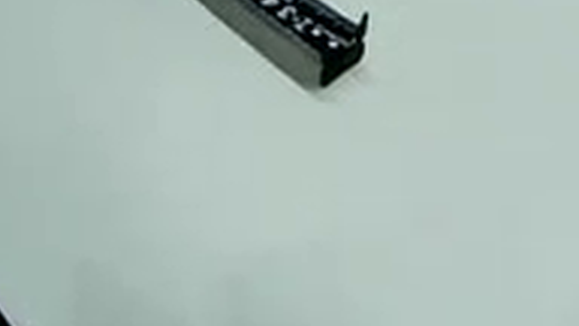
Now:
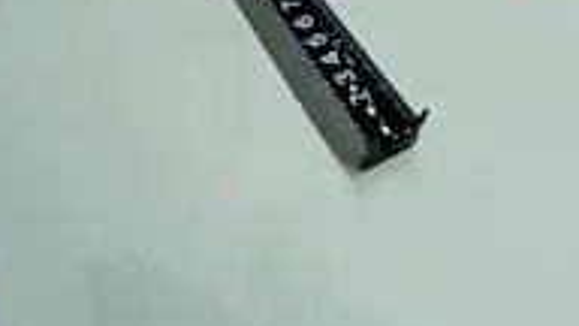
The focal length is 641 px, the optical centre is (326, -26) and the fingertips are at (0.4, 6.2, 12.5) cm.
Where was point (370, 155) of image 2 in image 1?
[325, 69]
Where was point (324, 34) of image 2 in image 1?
out of view
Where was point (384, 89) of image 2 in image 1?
[323, 12]
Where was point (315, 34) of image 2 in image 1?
out of view
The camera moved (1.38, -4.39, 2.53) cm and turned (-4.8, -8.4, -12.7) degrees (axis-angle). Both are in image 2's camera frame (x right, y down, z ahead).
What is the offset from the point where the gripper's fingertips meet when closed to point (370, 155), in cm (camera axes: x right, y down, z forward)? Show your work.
In image 1: (325, 69)
Lens distortion: small
With the camera's turn undone = (325, 69) rotated by (4.8, 8.4, 12.7) degrees = (403, 23)
Disparity in y = 23 - 155 = -132 px
Pixels from centre = 23 - (-26) = 49 px
Depth = (focal length · move down - pixels from centre · move ahead) / disparity = (641 · (-4.39) - 49 · 2.53) / (-132) = (-2813.99 - 123.97) / (-132) = -2937.96 / (-132) = 22.3 cm
Right of the camera ≈ 1.6 cm
Down from the camera ≈ 6.5 cm
Offset = (right, down, depth) - fingertips = (1.6, 6.5, 22.3) - (0.4, 6.2, 12.5) = (1.2, 0.3, 9.8) cm
Between the fingers? no
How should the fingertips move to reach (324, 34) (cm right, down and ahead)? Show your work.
In image 1: out of view, so can't triangulate
Depth ≈ 24.6 cm
Right of the camera = (x - centre x) · depth / focal length = (324 - 326) · 24.6 / 641 = -0.1 cm
Down from the camera = (y - centre y) · depth / focal length = (34 - (-26)) · 24.6 / 641 = 2.3 cm
Offset = (right, down, depth) - fingertips = (-0.1, 2.3, 24.6) - (0.4, 6.2, 12.5) = (-0.5, -3.9, 12.1) cm
Between the fingers? no
